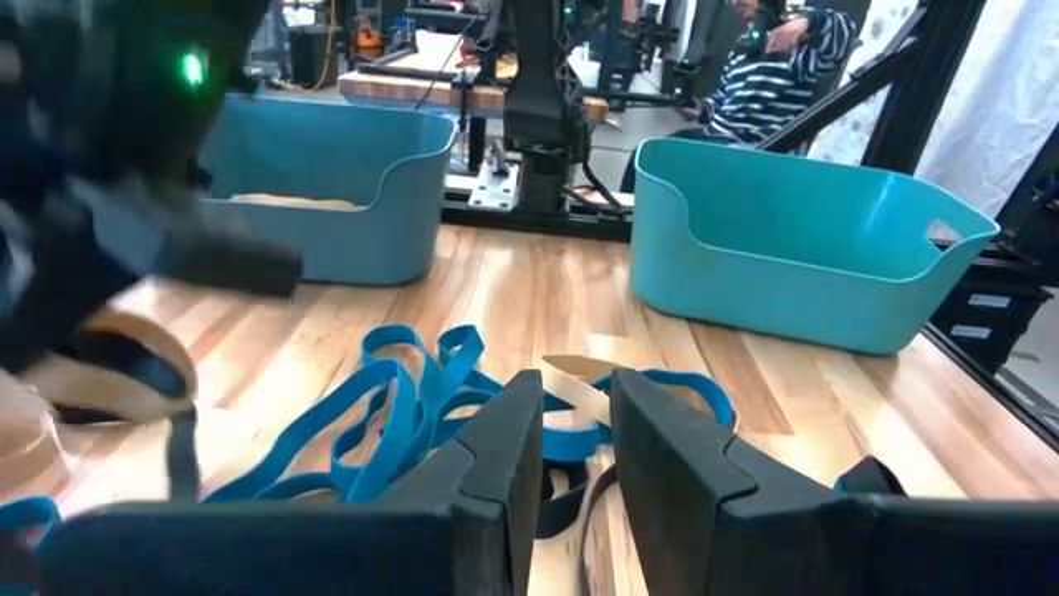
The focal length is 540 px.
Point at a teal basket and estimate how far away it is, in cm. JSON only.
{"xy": [844, 287], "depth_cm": 41.6}
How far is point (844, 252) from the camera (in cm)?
57.7
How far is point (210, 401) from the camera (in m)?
0.32
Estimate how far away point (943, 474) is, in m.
0.33
